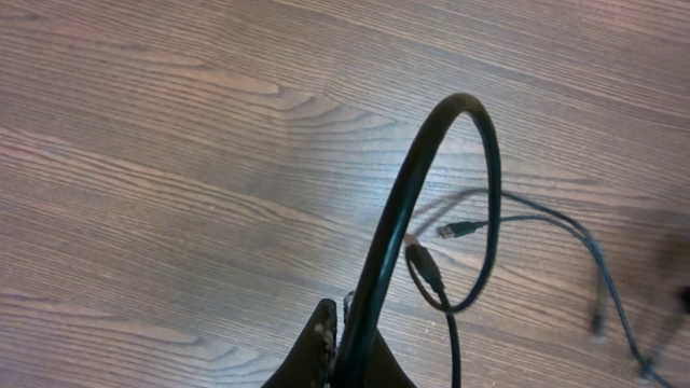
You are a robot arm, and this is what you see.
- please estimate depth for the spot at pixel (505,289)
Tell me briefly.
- Approximately 39.0 centimeters.
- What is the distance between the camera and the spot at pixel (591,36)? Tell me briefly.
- 39.3 centimeters.
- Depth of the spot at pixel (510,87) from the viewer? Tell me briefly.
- 38.9 centimeters from the camera.
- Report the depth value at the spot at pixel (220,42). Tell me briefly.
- Close to 37.1 centimeters.
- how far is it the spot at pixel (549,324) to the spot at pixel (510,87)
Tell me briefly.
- Estimated: 27.1 centimeters.
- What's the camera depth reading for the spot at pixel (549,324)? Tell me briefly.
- It's roughly 39.3 centimeters from the lens.
